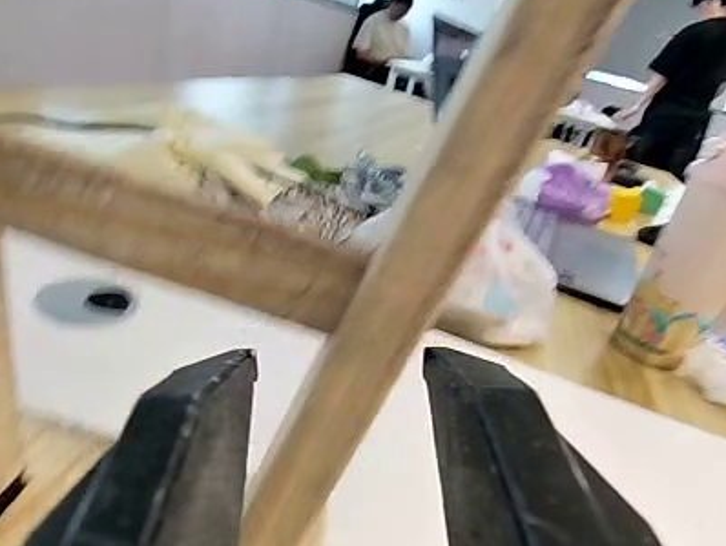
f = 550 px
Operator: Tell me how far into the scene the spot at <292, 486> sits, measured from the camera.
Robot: ~13.8 cm
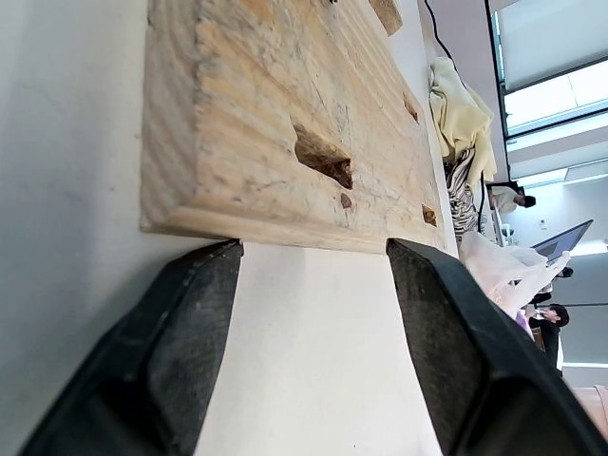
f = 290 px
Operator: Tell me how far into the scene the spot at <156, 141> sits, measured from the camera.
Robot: ~7.4 cm
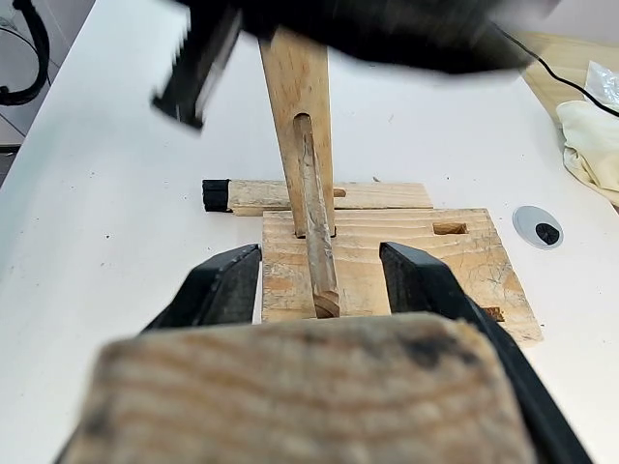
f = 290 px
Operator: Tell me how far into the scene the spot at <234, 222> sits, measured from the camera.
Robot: ~28.7 cm
